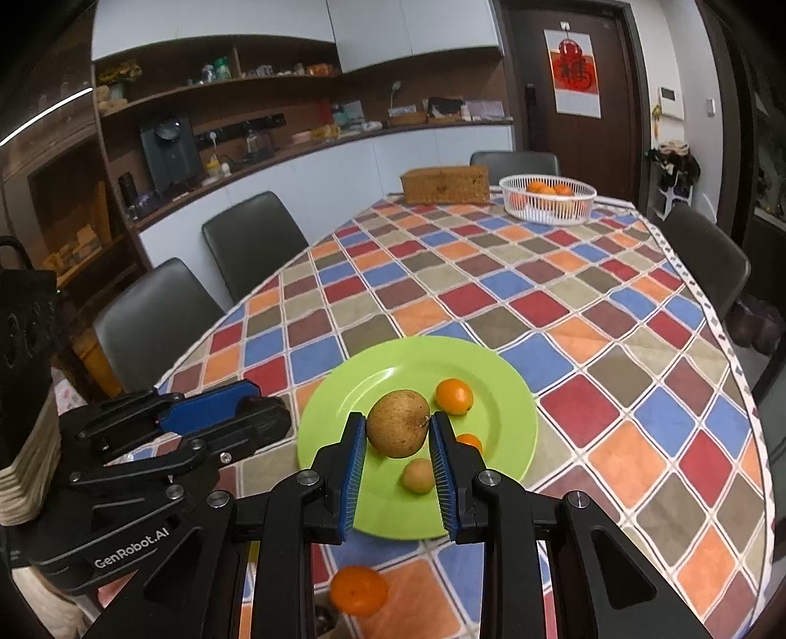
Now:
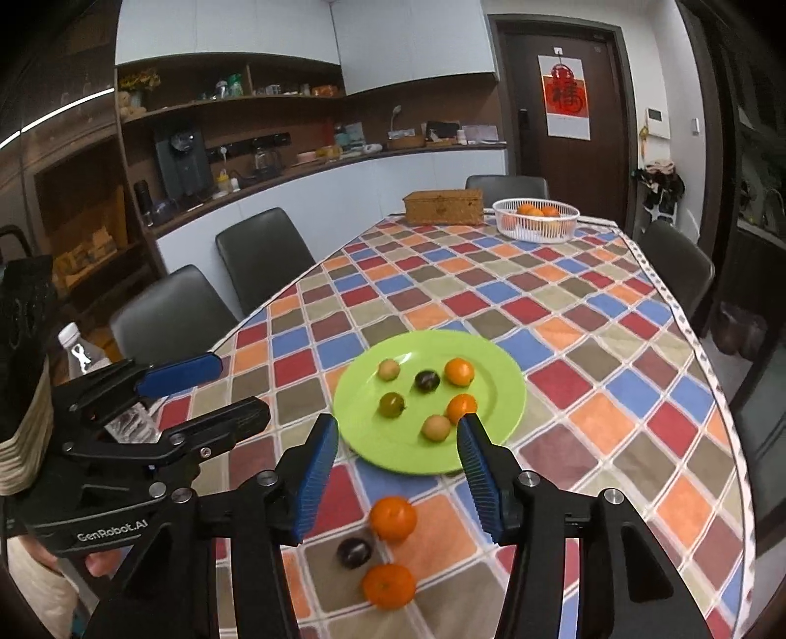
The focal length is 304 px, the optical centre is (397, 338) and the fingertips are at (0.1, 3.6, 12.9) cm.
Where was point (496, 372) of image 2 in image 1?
[501, 395]
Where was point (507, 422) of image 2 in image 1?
[513, 466]
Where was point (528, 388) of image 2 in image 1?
[541, 417]
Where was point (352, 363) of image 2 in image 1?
[327, 378]
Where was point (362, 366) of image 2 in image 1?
[338, 383]
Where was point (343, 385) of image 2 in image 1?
[312, 407]
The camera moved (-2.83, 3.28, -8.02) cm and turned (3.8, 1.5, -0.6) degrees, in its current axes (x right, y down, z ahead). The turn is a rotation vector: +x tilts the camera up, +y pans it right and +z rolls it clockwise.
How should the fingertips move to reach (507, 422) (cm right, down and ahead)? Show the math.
In image 1: (513, 466)
Lens distortion: too large to triangulate
Depth by eye ~ 28.3 cm
Right of the camera ~ 11.0 cm
Down from the camera ~ 8.5 cm
Offset = (right, down, depth) - fingertips = (11.0, 8.5, 28.3) - (0.1, 3.6, 12.9) = (10.9, 4.9, 15.4) cm
Would the fingertips close on that exact spot? no
